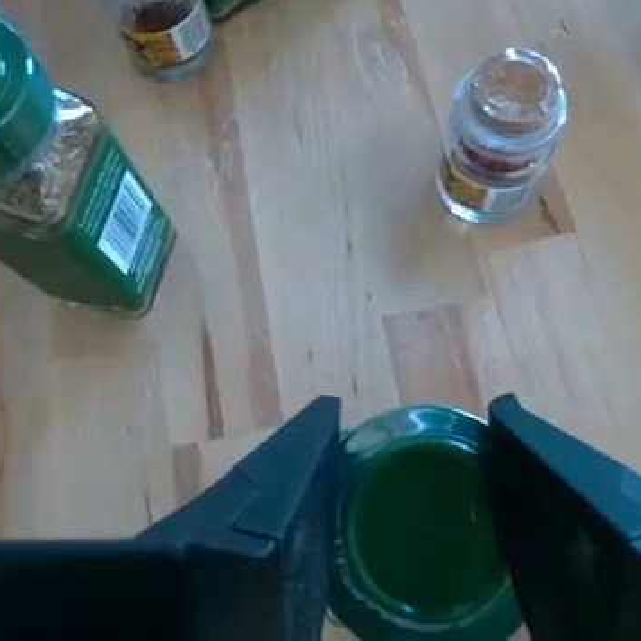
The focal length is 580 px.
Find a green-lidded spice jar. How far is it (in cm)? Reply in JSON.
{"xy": [11, 153], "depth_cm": 14.4}
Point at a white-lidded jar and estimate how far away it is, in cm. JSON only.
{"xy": [510, 103], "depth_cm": 18.9}
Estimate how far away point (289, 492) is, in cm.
6.8
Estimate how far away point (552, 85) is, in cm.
19.1
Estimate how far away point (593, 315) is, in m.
0.228
